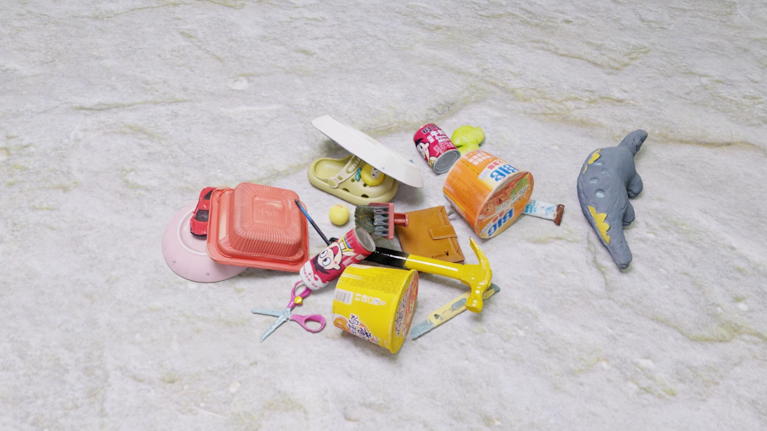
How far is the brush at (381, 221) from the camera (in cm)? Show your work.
Edges: (354, 221), (408, 221)
True size across the view ≈ 9.8 cm
Apparent size = 408 - 354 = 54 px
Focal length ≈ 550 px
Distance = focal length × true size / apparent size = 550 × 9.8 / 54 = 99.8 cm
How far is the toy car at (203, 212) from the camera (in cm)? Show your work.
Edges: (207, 187), (198, 237)
True size across the view ≈ 9.5 cm
Apparent size = √((207 - 198)² + (237 - 187)²) = 51 px
Distance = focal length × true size / apparent size = 550 × 9.5 / 51 = 102.5 cm
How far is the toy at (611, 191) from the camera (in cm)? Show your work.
Edges: (639, 129), (619, 268)
True size across the view ≈ 28.0 cm
Apparent size = √((639 - 619)² + (268 - 129)²) = 140 px
Distance = focal length × true size / apparent size = 550 × 28.0 / 140 = 110.0 cm
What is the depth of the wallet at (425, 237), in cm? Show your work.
Edges: (395, 233), (455, 233)
True size across the view ≈ 11.3 cm
Apparent size = 455 - 395 = 60 px
Distance = focal length × true size / apparent size = 550 × 11.3 / 60 = 103.6 cm
